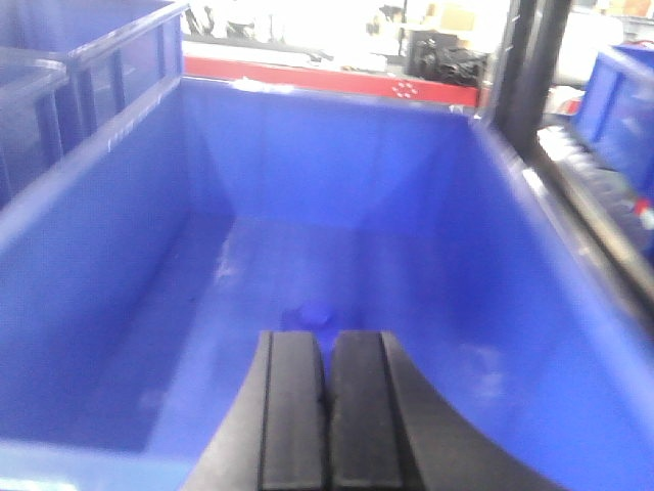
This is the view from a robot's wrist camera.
**What depth does the camera see the point at column 620, row 172 at?
A: 843 mm
B: 1196 mm**
A: 843 mm

**What depth does the camera see the point at column 431, row 415 at?
A: 30 mm
B: 50 mm
C: 83 mm**
C: 83 mm

**What depth does the camera see the point at column 289, row 178 at?
A: 609 mm
B: 1098 mm
C: 338 mm
D: 187 mm**
A: 609 mm

**What depth does the camera see the point at column 621, row 230 at?
A: 240 mm
B: 406 mm
C: 685 mm**
C: 685 mm

**What depth does the camera see the point at column 336, row 329 at?
A: 1091 mm
B: 656 mm
C: 395 mm
D: 1814 mm**
C: 395 mm

**What depth does the camera see the point at column 429, row 282 at?
A: 334 mm
B: 556 mm
C: 201 mm**
B: 556 mm

**From the camera, how far is the point at column 470, row 463?
A: 71 mm
B: 123 mm
C: 23 mm
D: 41 mm**
A: 71 mm

**dist the point at column 620, row 172 to the point at column 621, row 230?
A: 205 mm
B: 95 mm**
A: 205 mm

